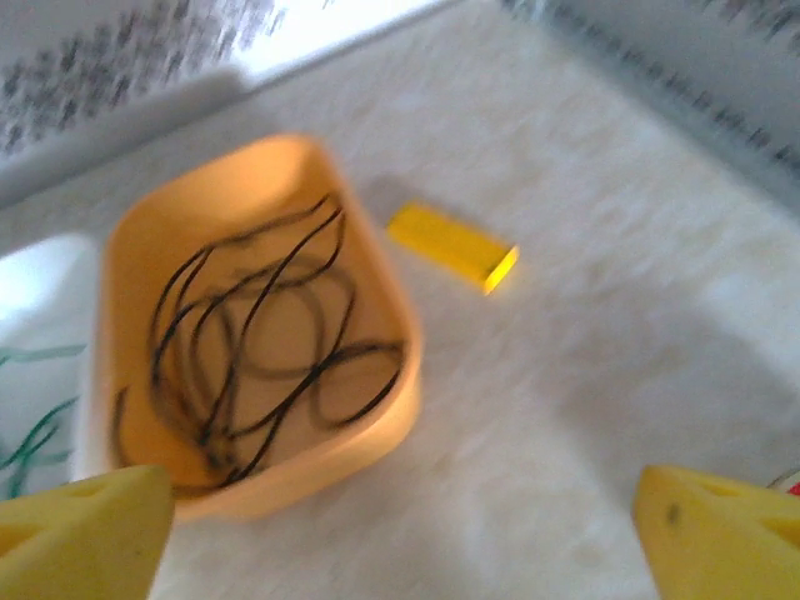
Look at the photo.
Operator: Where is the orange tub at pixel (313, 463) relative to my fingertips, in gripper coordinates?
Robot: Left: 38 mm / down: 80 mm / forward: 92 mm.
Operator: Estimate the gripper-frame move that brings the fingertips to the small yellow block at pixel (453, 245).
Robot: Right: 35 mm / down: 32 mm / forward: 237 mm.
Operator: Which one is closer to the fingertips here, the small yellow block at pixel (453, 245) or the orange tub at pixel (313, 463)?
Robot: The orange tub.
